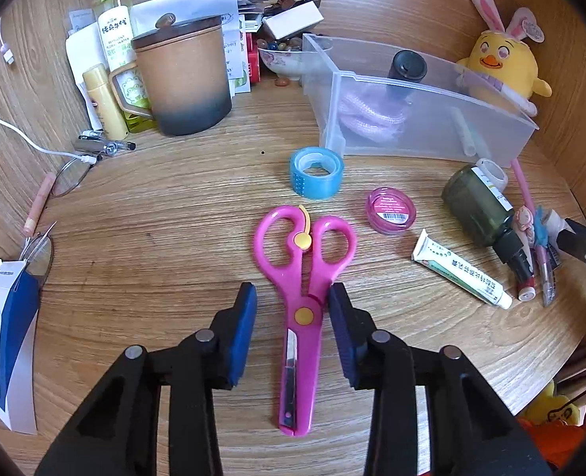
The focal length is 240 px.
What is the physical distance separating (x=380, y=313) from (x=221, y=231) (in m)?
0.109

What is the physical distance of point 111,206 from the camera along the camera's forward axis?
0.167 meters

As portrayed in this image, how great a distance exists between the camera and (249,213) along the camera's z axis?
0.162 meters

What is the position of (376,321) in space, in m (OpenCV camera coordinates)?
(0.045, 0.046, 0.122)

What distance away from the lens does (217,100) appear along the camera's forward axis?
204 millimetres

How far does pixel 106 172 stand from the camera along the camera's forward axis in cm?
19.2

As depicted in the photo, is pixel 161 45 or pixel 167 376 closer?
pixel 167 376

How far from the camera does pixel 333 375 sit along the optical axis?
0.107 m

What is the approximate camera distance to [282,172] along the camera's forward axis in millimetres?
184

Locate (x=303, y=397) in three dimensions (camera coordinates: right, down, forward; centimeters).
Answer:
(0.5, 7.6, 9.7)

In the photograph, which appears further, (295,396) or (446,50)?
(446,50)

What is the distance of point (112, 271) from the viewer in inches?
5.29

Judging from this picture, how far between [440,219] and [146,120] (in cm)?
31.6

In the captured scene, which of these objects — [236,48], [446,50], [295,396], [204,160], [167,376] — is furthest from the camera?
[446,50]

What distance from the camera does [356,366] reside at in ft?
0.220

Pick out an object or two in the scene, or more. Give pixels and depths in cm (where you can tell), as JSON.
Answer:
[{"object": "brown lidded mug", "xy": [184, 76], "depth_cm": 16.3}, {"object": "clear plastic bin", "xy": [431, 136]}]

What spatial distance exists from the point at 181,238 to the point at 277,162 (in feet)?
0.318

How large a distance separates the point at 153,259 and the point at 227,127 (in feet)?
0.501
